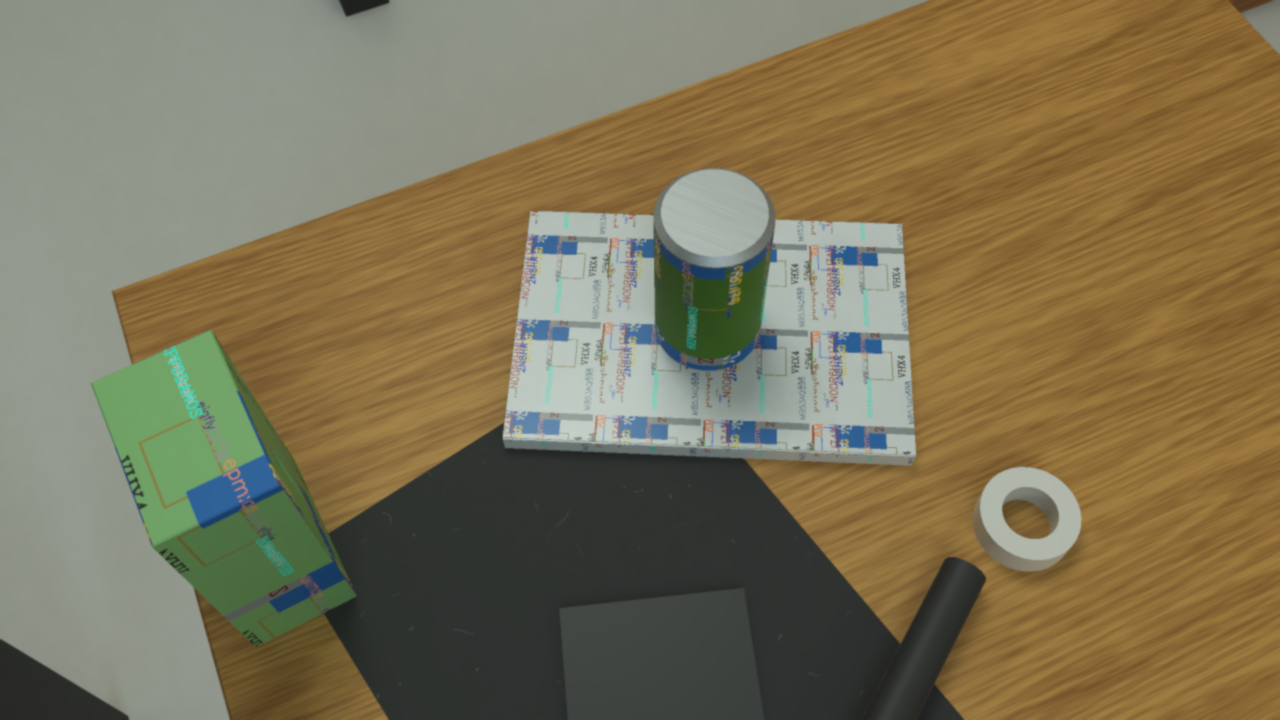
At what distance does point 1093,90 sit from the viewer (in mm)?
865

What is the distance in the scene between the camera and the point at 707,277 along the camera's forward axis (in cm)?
64.7

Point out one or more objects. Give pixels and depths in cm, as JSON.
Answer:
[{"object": "can", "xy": [711, 267], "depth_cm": 63.9}, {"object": "book", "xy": [752, 408], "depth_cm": 73.0}]

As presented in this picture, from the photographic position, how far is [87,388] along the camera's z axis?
161.2cm

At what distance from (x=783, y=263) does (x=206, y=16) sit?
4.875ft

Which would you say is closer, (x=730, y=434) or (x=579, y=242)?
(x=730, y=434)

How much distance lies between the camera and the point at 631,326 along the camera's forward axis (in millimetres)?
759

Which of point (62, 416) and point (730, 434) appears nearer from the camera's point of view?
point (730, 434)

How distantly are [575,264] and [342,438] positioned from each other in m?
0.18

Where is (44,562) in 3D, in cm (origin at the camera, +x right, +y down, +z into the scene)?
(-73.5, 25.0, 149.3)

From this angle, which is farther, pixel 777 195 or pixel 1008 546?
pixel 777 195

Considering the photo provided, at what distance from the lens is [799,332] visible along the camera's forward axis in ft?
2.48

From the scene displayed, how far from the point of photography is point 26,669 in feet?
3.81

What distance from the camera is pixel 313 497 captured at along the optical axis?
0.72 metres

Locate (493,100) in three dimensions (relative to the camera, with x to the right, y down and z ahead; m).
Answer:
(-0.223, -0.396, 1.846)

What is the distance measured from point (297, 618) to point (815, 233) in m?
0.40

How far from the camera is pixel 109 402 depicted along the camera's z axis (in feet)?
1.88

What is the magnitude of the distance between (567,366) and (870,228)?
0.723 feet
